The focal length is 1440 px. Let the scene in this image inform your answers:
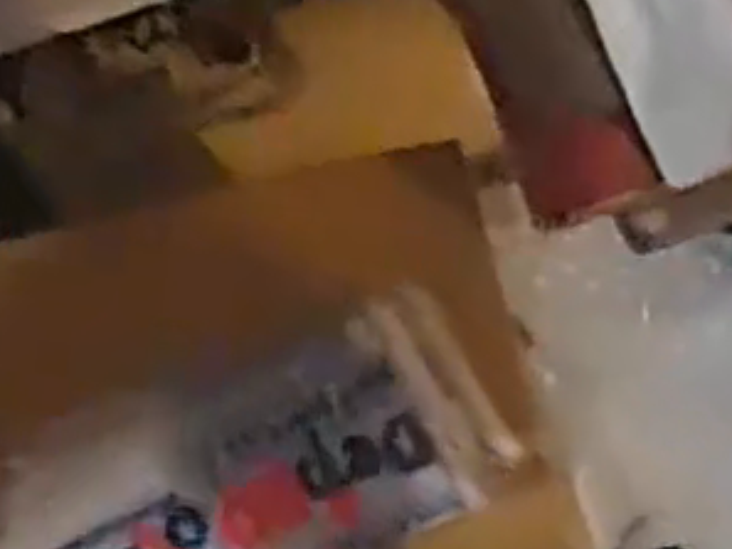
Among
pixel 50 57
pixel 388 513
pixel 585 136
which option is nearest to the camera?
pixel 585 136

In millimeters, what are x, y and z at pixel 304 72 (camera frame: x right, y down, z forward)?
(-52, -171, 1222)

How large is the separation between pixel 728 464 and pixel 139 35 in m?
0.617

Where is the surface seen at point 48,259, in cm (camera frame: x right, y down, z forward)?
(-18.3, -0.8, 82.7)

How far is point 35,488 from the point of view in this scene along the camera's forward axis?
2.639ft

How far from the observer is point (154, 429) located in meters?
0.814

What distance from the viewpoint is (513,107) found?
0.581m

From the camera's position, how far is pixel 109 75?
1.197 metres

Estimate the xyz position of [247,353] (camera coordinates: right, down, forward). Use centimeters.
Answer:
(-6.8, 4.5, 82.7)

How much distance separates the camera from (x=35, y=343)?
81.9 centimetres

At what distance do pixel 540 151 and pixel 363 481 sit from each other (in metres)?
0.280

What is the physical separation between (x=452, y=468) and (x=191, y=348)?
0.166 m

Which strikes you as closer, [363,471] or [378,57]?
[363,471]

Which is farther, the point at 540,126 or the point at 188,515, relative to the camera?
the point at 188,515

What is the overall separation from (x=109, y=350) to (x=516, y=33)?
1.139 ft

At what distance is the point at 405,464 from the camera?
2.604 feet

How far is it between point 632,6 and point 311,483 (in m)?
0.345

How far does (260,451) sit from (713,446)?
0.559 meters

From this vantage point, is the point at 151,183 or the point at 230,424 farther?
the point at 151,183

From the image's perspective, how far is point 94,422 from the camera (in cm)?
81.4

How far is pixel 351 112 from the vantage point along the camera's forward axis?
1.228 m

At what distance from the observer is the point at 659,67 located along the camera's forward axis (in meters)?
0.559

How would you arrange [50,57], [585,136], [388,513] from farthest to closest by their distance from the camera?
[50,57]
[388,513]
[585,136]
